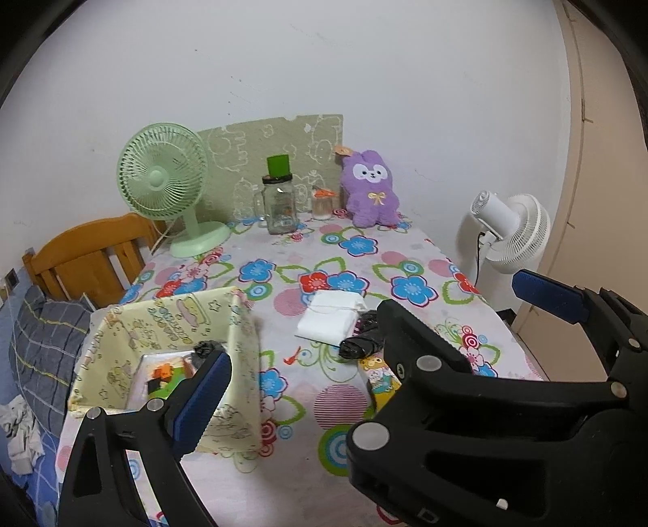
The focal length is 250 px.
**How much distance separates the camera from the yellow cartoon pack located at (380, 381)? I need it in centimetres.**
I'd estimate 24.1 centimetres.

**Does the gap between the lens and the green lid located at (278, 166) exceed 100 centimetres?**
Nope

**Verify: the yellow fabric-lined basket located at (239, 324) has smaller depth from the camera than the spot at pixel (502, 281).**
Yep

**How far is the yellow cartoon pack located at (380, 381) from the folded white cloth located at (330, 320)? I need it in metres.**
0.112 metres or so.

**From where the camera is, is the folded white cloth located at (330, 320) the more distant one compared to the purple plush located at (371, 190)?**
Nope

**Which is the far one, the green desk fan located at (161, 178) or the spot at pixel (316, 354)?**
It's the green desk fan located at (161, 178).

